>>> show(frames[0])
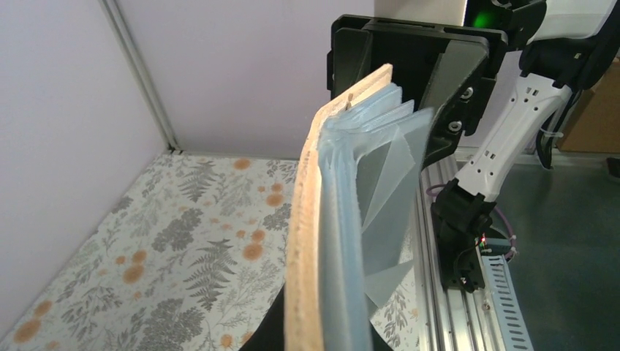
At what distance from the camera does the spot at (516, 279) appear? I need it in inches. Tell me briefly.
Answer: 21.7 inches from the camera.
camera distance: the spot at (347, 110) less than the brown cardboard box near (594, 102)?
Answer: yep
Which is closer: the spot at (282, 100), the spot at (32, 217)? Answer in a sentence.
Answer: The spot at (32, 217) sits closer.
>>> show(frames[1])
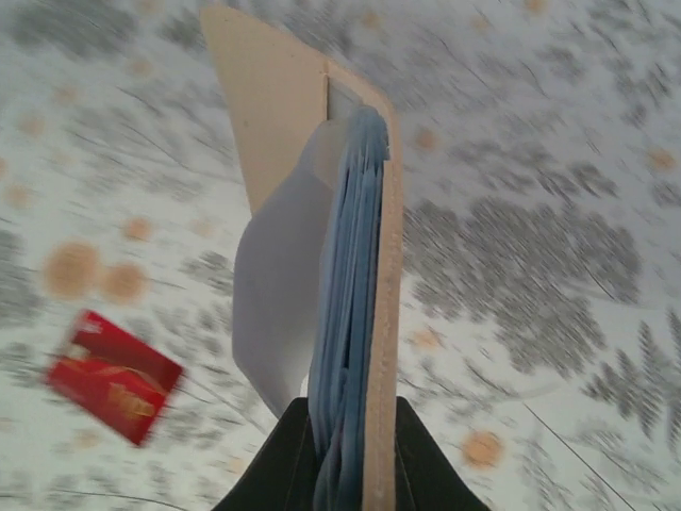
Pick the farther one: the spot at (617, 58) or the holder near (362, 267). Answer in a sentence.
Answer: The spot at (617, 58) is more distant.
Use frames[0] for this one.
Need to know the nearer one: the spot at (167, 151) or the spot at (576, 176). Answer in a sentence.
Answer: The spot at (576, 176) is nearer.
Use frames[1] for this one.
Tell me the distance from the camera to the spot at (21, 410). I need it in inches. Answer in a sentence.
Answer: It's roughly 11.5 inches from the lens.
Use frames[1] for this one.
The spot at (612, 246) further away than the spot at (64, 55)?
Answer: nope
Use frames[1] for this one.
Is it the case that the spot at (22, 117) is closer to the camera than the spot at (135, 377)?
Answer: nope
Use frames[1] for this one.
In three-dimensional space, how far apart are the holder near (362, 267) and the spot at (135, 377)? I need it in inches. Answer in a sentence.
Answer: They're about 10.2 inches apart.
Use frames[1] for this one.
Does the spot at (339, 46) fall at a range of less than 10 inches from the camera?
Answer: nope
